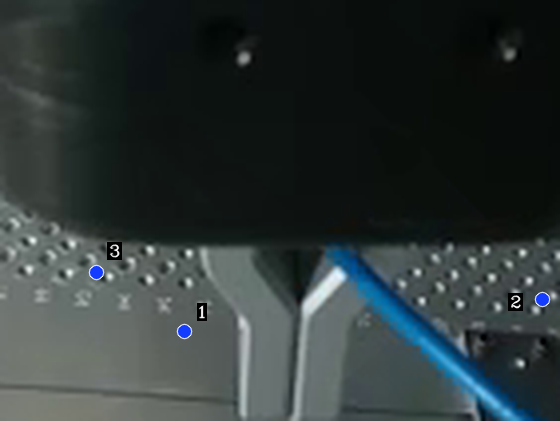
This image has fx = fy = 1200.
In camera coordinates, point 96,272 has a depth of 59.6 centimetres.
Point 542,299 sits 63.4 centimetres from the camera.
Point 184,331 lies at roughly 57.8 centimetres from the camera.
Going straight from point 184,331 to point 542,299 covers 19.0 centimetres.
